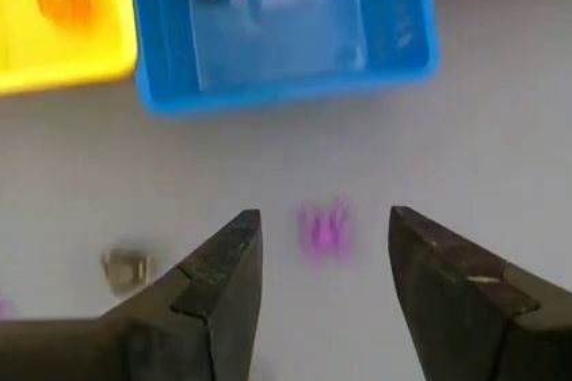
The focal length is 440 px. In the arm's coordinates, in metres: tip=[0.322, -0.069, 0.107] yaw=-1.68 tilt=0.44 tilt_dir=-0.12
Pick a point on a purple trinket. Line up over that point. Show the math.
Purple trinket: pixel (323, 229)
Going straight down, the gripper lands at: (301, 217)
Offset right in the image ≈ 0.011 m
Offset up in the image ≈ -0.006 m
Image right, in the arm's axes = (cos(yaw), sin(yaw)) = (cos(-1.68), sin(-1.68)) = (-0.109, -0.994)
Image up, in the arm's axes = (-sin(yaw), cos(yaw)) = (0.994, -0.109)
Move = offset right * image right + offset up * image up = 0.011 * (-0.109, -0.994) + (-0.006) * (0.994, -0.109) = (-0.007, -0.010) m
Goal = tip + move = (0.322, -0.069) + (-0.007, -0.010) = (0.315, -0.079) m
Length of the move = sqrt((-0.007)^2 + (-0.010)^2) = 0.012 m
Already lined up (within 0.02 m)? 0.012 < 0.02, so yes
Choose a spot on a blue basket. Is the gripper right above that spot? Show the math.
Blue basket: pixel (392, 58)
Going straight down, the gripper lands at: (301, 217)
Offset right in the image ≈ 0.039 m
Offset up in the image ≈ 0.070 m
Image right, in the arm's axes = (cos(yaw), sin(yaw)) = (cos(-1.68), sin(-1.68)) = (-0.109, -0.994)
Image up, in the arm's axes = (-sin(yaw), cos(yaw)) = (0.994, -0.109)
Move = offset right * image right + offset up * image up = 0.039 * (-0.109, -0.994) + 0.070 * (0.994, -0.109) = (0.065, -0.046) m
Goal = tip + move = (0.322, -0.069) + (0.065, -0.046) = (0.387, -0.115) m
Length of the move = sqrt(0.065^2 + (-0.046)^2) = 0.080 m
Lined up (within 0.02 m)? 0.080 >= 0.02, so no
